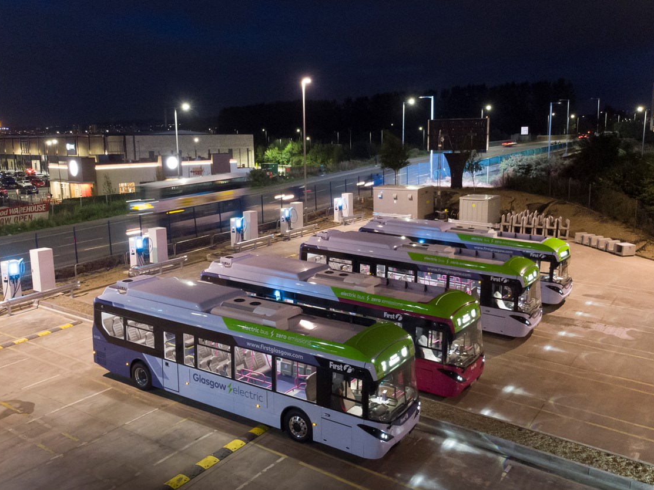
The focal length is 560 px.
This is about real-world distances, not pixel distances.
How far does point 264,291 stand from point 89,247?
2039 centimetres

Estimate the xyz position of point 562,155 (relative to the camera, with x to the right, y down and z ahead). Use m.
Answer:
(27.65, -10.54, 64.90)

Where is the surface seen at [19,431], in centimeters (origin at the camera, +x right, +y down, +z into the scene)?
(-657, 398, 1202)

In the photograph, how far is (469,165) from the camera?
4564 cm

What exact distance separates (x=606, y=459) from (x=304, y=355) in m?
6.00

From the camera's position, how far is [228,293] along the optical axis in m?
13.7

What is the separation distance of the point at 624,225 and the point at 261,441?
3031 cm

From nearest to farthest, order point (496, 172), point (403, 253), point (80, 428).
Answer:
point (80, 428) < point (403, 253) < point (496, 172)

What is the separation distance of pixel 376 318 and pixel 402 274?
5.01 meters

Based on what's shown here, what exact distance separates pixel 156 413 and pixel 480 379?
327 inches

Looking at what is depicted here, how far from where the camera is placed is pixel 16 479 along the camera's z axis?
33.7ft

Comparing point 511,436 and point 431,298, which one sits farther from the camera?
point 431,298

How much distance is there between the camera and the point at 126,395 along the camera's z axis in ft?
44.9

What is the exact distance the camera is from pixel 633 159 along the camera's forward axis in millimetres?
40333

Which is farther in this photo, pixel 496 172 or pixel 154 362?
pixel 496 172

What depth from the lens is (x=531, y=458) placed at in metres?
10.7

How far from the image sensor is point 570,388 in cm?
1431

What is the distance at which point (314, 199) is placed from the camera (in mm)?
50685

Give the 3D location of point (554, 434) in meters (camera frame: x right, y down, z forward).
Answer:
(4.96, 4.14, 12.06)

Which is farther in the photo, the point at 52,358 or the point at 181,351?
the point at 52,358

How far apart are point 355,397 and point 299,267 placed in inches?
269

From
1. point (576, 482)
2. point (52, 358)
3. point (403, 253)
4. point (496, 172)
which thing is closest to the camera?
point (576, 482)

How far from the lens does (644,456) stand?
11.2 m
